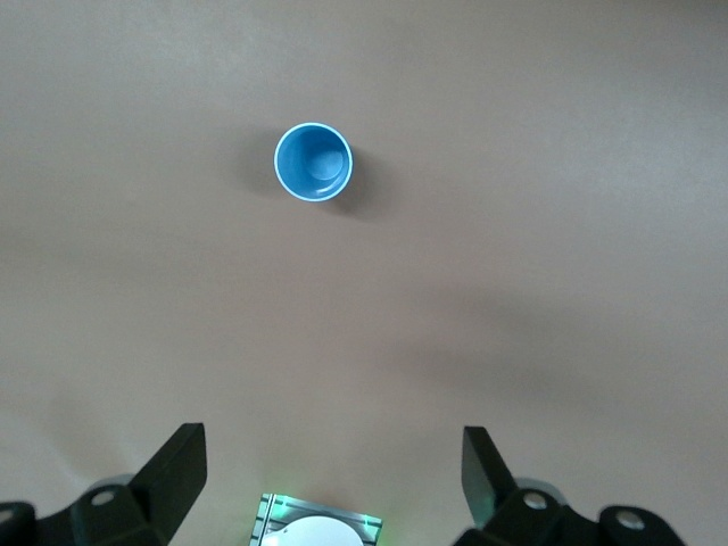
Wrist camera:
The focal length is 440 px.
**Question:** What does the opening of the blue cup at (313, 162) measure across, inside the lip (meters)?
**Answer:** 0.072

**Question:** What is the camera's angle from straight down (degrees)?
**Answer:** 15

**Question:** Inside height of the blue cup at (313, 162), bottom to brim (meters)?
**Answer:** 0.098

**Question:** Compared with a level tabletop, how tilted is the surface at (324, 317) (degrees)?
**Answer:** 0

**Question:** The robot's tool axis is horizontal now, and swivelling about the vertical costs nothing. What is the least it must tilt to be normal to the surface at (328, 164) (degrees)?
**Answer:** 88

